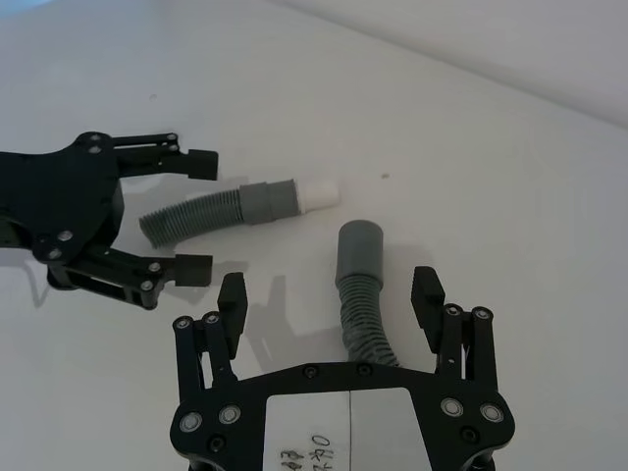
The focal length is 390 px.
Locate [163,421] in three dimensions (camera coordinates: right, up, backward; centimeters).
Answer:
(-7.9, -9.6, -19.7)

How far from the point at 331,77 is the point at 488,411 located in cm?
31.5

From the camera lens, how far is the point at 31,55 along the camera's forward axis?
1.408 ft

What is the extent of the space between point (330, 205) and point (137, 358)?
0.502ft

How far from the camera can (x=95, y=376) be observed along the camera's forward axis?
215mm

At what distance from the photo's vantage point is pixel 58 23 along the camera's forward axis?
0.47 m

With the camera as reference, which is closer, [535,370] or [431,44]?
[535,370]

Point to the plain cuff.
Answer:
(359,250)

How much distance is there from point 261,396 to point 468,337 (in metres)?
0.08

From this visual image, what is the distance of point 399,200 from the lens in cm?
26.8

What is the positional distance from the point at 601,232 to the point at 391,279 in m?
0.14

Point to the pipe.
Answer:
(361,315)

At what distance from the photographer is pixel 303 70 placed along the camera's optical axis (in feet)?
1.18

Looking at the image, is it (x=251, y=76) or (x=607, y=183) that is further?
(x=251, y=76)

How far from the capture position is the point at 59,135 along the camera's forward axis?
34.2cm

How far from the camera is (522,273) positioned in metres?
0.23

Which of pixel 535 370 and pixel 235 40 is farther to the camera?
pixel 235 40

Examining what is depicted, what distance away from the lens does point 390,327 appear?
0.22m

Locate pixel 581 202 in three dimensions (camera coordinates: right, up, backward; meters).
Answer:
(0.173, 0.021, -0.249)
